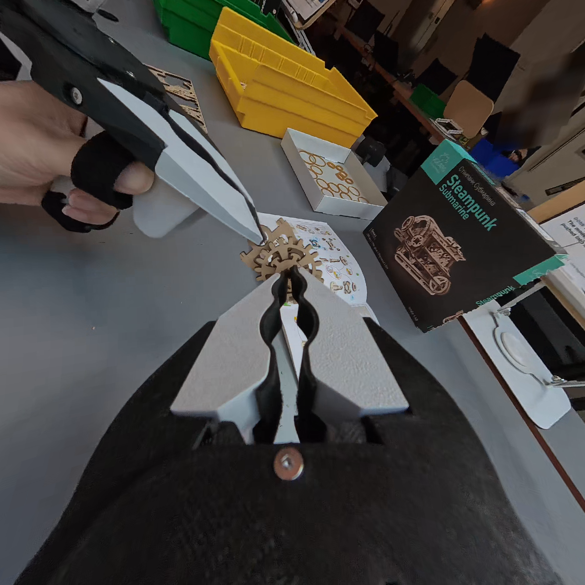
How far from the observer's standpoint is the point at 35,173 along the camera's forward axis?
0.441 feet

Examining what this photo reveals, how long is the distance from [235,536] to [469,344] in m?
0.47

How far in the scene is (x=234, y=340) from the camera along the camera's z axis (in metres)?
0.09

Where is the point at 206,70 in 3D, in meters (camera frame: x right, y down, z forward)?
(-0.185, -0.479, 0.529)

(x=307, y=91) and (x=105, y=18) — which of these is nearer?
(x=307, y=91)

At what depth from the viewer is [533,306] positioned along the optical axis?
1.07 meters

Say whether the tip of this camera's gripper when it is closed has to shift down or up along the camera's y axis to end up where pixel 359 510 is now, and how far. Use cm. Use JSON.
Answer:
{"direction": "down", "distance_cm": 5.2}

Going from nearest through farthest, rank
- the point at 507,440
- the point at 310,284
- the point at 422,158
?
the point at 310,284
the point at 507,440
the point at 422,158

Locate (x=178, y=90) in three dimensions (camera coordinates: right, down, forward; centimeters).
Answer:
(-19.4, -34.1, 41.6)

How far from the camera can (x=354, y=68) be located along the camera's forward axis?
2545mm

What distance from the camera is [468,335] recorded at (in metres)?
0.41

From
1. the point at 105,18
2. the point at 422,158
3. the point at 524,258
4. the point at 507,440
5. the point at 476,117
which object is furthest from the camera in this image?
the point at 422,158

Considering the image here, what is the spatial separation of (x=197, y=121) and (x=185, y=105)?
37 millimetres

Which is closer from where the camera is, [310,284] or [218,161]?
[310,284]

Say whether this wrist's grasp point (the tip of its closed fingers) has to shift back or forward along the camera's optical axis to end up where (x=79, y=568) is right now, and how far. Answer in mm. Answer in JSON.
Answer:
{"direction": "back", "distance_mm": 115}

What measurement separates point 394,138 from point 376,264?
226.8cm

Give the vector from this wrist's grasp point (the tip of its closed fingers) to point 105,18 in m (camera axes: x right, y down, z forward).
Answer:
(-0.348, -0.501, 0.306)

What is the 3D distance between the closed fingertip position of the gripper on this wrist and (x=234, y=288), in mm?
124

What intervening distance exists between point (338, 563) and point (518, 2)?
6344 mm

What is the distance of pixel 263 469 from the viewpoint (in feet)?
0.16

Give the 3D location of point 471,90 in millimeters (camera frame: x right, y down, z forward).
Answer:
(1194, -1346, 1634)

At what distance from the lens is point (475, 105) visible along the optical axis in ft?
5.41

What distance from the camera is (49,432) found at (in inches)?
5.86

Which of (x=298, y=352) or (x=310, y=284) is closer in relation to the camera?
(x=310, y=284)

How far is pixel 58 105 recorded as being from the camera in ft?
0.44

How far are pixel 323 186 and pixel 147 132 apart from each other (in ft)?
1.31

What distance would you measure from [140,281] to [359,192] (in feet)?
1.50
